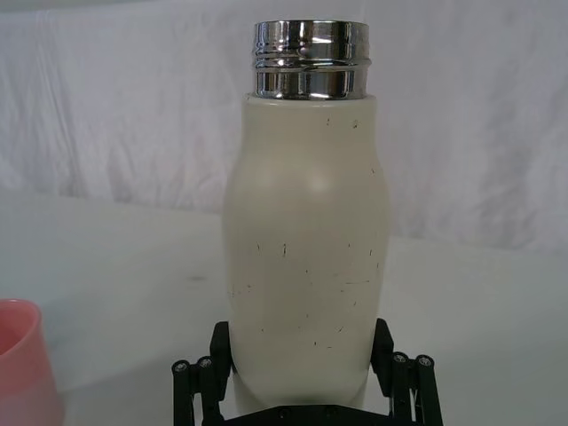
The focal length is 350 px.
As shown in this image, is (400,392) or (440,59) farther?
(440,59)

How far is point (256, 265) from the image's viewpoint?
0.124 meters

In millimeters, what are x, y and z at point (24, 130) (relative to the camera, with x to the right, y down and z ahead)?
(-521, -174, 687)

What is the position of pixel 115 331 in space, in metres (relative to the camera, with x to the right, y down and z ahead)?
(-0.156, 0.103, 0.316)

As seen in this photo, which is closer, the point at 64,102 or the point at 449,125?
the point at 449,125

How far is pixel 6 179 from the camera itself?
2.483 ft

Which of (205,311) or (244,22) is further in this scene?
(244,22)

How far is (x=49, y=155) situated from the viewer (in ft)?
2.277

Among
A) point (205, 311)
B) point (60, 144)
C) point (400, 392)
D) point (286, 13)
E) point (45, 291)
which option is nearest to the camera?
point (400, 392)

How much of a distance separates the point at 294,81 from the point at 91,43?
61.7 cm

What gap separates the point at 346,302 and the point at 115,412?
0.680ft

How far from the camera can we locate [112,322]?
327 mm

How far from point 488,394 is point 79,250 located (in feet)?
1.561

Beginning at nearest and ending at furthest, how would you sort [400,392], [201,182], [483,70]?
[400,392]
[483,70]
[201,182]

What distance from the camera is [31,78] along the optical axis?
2.079ft

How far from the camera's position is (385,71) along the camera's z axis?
0.455m

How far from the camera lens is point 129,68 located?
22.39 inches

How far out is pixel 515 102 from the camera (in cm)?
42.7

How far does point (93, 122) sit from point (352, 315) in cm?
65.9

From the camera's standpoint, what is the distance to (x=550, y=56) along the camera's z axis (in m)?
0.400

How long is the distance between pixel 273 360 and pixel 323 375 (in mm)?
21

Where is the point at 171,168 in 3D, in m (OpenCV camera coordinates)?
(-0.205, -0.090, 0.621)

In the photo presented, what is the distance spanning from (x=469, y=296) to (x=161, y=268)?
1.116 ft
